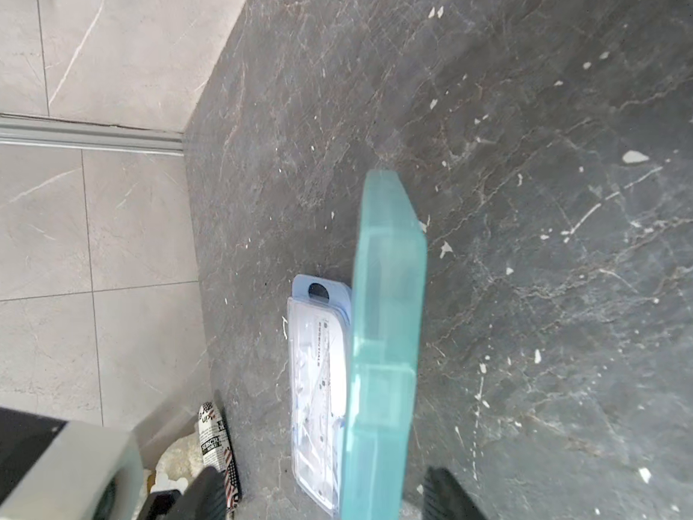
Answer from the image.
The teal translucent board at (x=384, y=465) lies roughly 2 centimeters from the fingertips.
